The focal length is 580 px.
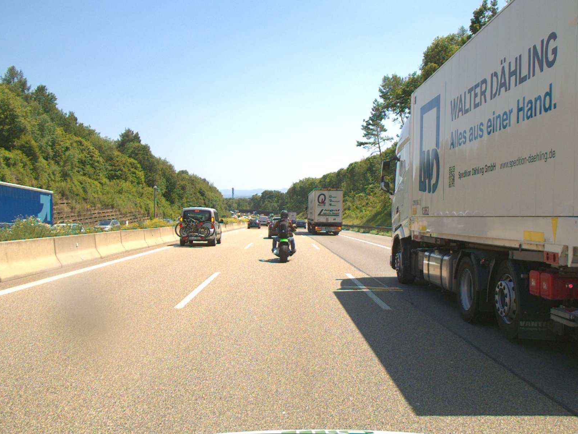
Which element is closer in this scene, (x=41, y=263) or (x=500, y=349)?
(x=500, y=349)

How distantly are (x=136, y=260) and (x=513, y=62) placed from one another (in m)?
14.8

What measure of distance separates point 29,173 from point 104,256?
5668 cm

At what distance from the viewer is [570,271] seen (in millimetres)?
5872

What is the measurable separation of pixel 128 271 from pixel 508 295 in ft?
36.2

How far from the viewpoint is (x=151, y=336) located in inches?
288

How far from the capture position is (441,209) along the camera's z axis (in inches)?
393

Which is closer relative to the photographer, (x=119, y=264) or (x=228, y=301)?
(x=228, y=301)

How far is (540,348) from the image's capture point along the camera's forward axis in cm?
647

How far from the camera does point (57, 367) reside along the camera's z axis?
19.3 feet

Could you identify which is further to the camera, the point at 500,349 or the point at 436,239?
the point at 436,239

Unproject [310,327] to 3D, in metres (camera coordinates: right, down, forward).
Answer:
(0.29, 1.44, 8.01)

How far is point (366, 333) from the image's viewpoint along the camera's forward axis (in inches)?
298

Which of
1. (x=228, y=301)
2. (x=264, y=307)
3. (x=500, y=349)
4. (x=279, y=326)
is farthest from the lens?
(x=228, y=301)

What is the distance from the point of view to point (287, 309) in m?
9.50

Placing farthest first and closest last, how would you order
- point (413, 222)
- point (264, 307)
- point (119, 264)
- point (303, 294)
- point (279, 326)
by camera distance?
point (119, 264) → point (413, 222) → point (303, 294) → point (264, 307) → point (279, 326)

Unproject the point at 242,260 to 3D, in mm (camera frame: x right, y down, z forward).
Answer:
(-1552, 1388, 19717)

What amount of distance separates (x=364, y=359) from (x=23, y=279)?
1007cm

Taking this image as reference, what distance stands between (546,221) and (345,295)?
554 cm

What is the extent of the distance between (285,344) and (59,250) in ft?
37.7

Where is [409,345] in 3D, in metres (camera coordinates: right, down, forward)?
(1.42, 1.45, 6.89)

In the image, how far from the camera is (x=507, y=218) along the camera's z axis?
7.11m

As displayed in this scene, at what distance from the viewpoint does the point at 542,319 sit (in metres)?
6.29
